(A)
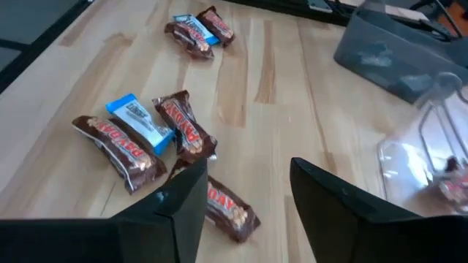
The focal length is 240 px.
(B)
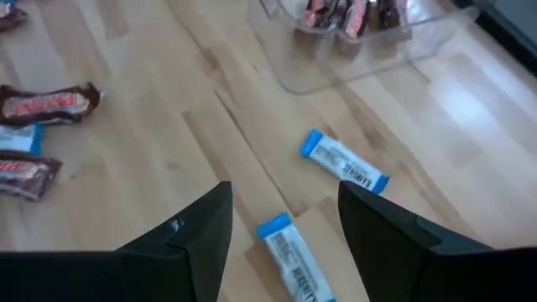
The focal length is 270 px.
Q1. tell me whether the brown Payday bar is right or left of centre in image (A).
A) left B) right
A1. A

